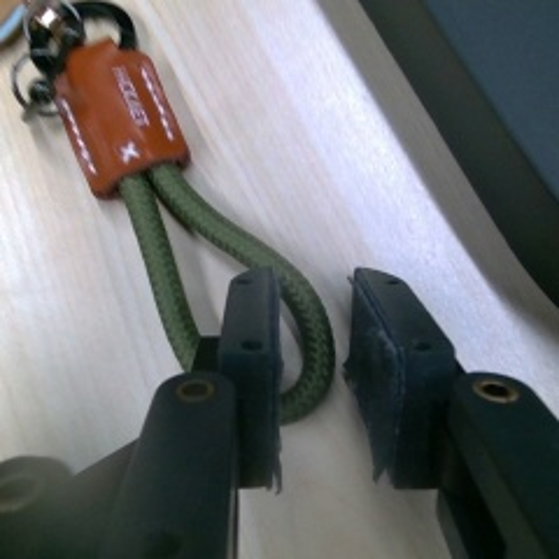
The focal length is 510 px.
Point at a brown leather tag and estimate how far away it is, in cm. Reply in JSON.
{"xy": [117, 115], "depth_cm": 12.0}
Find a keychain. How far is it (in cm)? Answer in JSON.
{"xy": [96, 89], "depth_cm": 12.2}
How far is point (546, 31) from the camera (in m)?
0.116
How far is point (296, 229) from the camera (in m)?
0.118
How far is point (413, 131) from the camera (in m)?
0.118
